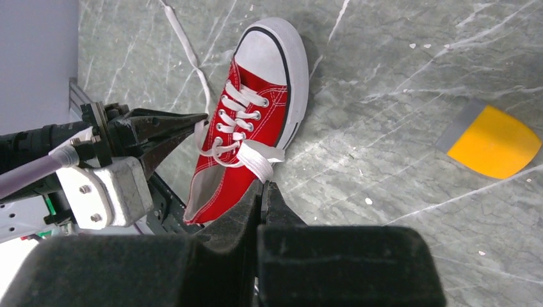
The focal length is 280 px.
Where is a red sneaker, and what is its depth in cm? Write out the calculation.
Location: (257, 118)
Endpoints: (214, 113), (291, 140)
Size in the image = sqrt((291 - 214)^2 + (140 - 113)^2) = 82 px
Real size ≈ 8.8 cm
Distance from the camera = focal length * real size / size in the image = 280 * 8.8 / 82 = 30.0 cm
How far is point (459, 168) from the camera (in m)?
0.223
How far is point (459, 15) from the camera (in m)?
0.200
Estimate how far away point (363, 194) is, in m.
0.276
